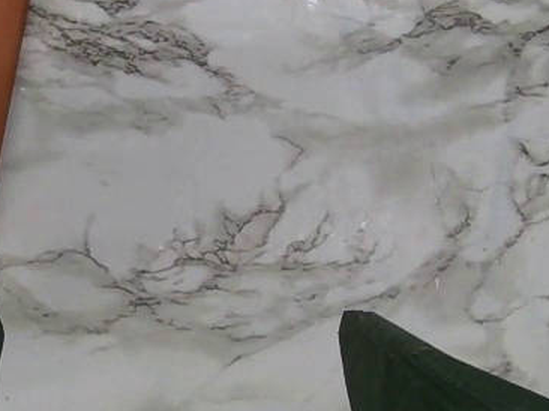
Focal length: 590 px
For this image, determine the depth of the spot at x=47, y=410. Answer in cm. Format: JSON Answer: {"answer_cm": 27.1}
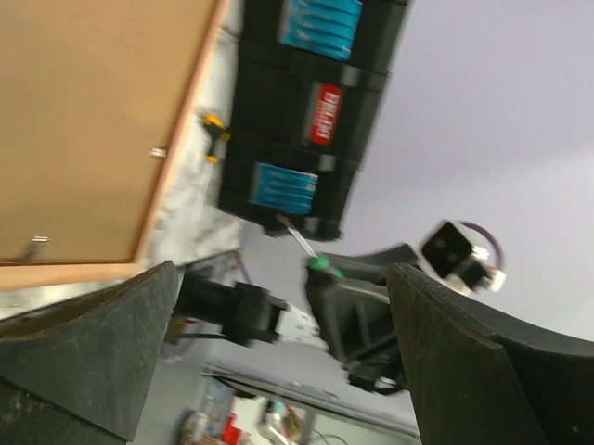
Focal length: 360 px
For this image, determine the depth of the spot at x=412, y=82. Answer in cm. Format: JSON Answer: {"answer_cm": 81.5}
